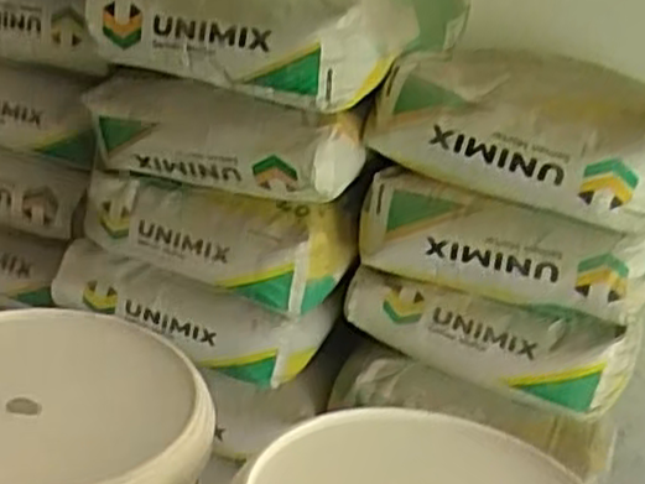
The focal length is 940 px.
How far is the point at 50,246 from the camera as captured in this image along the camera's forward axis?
4.331ft

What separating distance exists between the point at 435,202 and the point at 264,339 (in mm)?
273

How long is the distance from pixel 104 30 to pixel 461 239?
19.84 inches

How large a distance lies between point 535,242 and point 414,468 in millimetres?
640

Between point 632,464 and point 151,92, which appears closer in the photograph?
point 151,92

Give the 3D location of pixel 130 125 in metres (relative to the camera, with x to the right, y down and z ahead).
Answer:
(-0.240, -0.146, 1.167)

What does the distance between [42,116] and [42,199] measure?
0.119 m

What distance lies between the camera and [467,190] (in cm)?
110.9

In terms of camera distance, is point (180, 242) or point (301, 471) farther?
point (180, 242)

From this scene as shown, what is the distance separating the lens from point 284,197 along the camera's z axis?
114.0 centimetres

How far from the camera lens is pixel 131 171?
1.189m

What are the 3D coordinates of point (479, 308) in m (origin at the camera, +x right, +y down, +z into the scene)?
(0.190, 0.081, 1.157)

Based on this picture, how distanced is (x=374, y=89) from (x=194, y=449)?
73.6 cm

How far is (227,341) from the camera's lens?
3.923 ft

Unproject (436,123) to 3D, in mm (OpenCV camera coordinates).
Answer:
(127, -134, 1075)

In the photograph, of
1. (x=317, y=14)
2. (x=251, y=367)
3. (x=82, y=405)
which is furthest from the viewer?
(x=251, y=367)

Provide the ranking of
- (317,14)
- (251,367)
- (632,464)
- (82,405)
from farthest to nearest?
1. (632,464)
2. (251,367)
3. (317,14)
4. (82,405)

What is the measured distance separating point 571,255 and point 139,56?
0.559 metres

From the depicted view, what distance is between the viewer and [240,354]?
1.185 meters

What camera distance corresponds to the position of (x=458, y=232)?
1.118m

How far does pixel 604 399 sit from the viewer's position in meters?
1.162

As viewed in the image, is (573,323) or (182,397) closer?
(182,397)

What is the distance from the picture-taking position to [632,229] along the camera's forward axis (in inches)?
41.86
